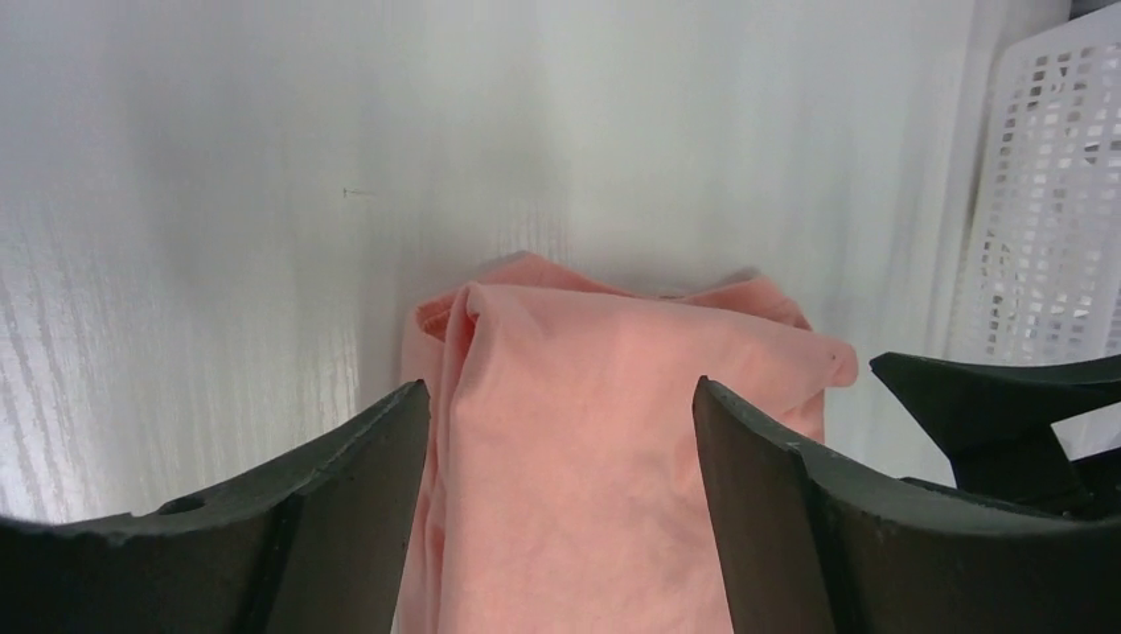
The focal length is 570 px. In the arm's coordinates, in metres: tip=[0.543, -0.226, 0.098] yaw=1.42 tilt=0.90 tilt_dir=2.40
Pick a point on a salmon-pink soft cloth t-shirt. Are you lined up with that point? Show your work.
Salmon-pink soft cloth t-shirt: at (562, 544)
Where the gripper would land if lowered straight down: (500, 364)
Offset right in the picture ~ 0.031 m
Offset up in the picture ~ -0.078 m
Picture right, in the arm's axes = (cos(yaw), sin(yaw)) = (cos(1.42), sin(1.42)) = (0.150, 0.989)
Picture up, in the arm's axes = (-sin(yaw), cos(yaw)) = (-0.989, 0.150)
Move = offset right * picture right + offset up * picture up = 0.031 * (0.150, 0.989) + (-0.078) * (-0.989, 0.150) = (0.082, 0.019) m
Goal = tip + move = (0.543, -0.226) + (0.082, 0.019) = (0.625, -0.207) m
Distance to move = sqrt(0.082**2 + 0.019**2) = 0.084 m
Lined up (within 0.02 m)? 0.084 >= 0.02, so no
